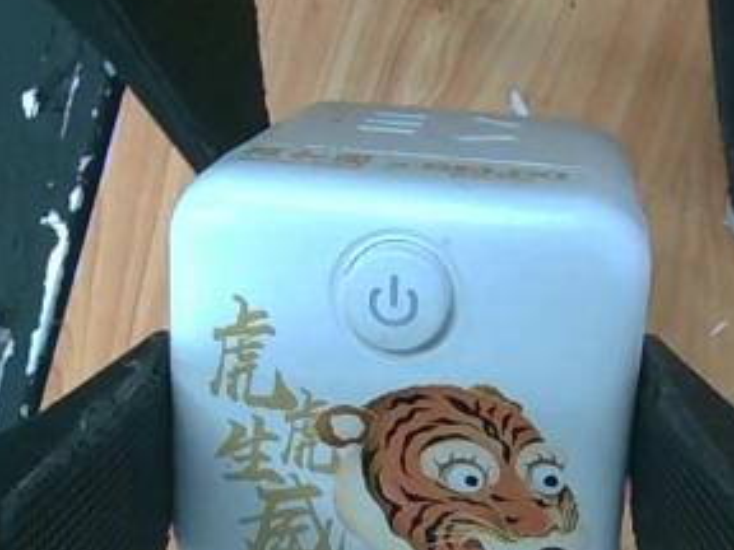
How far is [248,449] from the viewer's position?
0.442 ft

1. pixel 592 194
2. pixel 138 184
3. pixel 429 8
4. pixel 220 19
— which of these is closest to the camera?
pixel 592 194

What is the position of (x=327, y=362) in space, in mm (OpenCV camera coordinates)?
(-4, 10, 130)

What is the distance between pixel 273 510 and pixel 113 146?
175mm

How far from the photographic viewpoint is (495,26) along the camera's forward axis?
257mm

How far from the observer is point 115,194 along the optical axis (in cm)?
29.2

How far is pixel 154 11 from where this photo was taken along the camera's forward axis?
0.17 metres

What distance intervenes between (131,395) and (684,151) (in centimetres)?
16.3

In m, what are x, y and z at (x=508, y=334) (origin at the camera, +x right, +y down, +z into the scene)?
(0.016, 0.007, 0.125)

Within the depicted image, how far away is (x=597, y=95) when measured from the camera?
0.25 metres

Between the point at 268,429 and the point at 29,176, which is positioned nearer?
the point at 268,429

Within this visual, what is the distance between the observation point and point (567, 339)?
0.12 m

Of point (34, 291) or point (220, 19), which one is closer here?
point (220, 19)

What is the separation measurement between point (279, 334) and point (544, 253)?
0.106ft

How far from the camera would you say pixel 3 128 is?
0.30 metres

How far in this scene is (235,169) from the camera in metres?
0.13

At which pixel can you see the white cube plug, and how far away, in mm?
(411, 329), 126 mm

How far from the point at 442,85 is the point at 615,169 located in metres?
0.13
